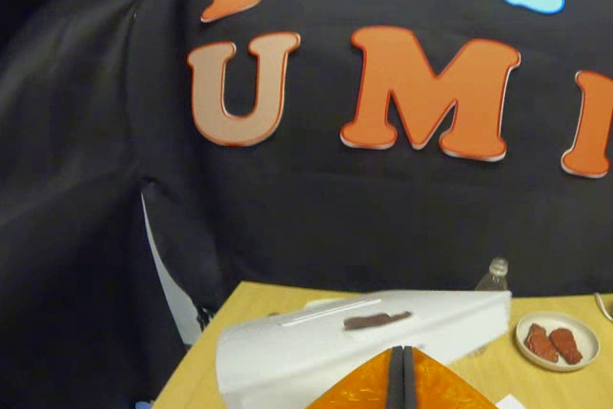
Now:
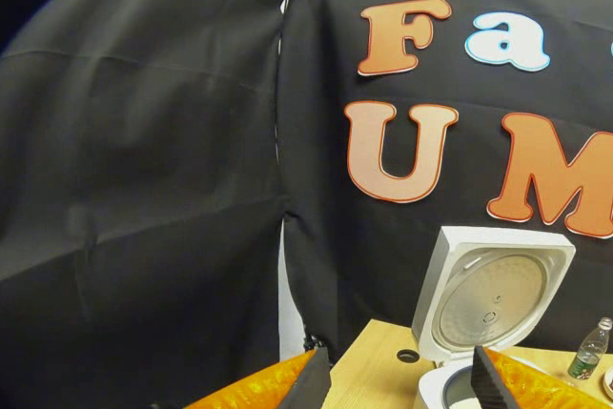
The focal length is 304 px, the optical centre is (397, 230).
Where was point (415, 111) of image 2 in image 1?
[254, 43]
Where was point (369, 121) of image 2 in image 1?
[210, 64]
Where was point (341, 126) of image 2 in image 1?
[186, 76]
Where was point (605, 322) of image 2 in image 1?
[499, 265]
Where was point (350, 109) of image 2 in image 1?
[192, 56]
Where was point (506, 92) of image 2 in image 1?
[362, 11]
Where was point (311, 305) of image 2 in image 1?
[188, 275]
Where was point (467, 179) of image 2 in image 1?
[319, 109]
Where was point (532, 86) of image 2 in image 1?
[393, 2]
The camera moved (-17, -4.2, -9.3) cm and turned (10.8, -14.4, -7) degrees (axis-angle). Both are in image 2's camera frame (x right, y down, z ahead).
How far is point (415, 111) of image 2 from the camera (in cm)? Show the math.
Same point in image 1: (254, 43)
Lens distortion: too large to triangulate
Depth by eye ≈ 74.7 cm
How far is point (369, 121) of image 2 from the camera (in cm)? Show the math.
Same point in image 1: (210, 64)
Lens distortion: too large to triangulate
Depth by eye ≈ 79.8 cm
